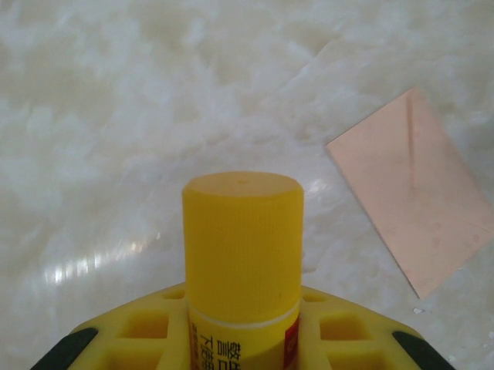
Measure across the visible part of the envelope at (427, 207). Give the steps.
Physical size ~ 16.0 cm
Opposite edges: (371, 116), (462, 263)
Size in pixels = sqrt((462 - 371)**2 + (263 - 116)**2) = 173 px
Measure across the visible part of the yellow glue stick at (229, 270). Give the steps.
Physical size ~ 2.4 cm
Opposite edges: (186, 270), (300, 270)
Size in pixels = 300 - 186 = 114 px
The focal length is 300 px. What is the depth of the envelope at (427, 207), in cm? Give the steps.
Distance = focal length * physical size / size in pixels = 300 * 16.0 / 173 = 27.7 cm
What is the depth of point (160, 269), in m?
0.228
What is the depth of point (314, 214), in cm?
25.4
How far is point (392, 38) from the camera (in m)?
0.281
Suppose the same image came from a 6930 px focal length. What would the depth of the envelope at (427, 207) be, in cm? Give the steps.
Distance = focal length * physical size / size in pixels = 6930 * 16.0 / 173 = 640.9 cm
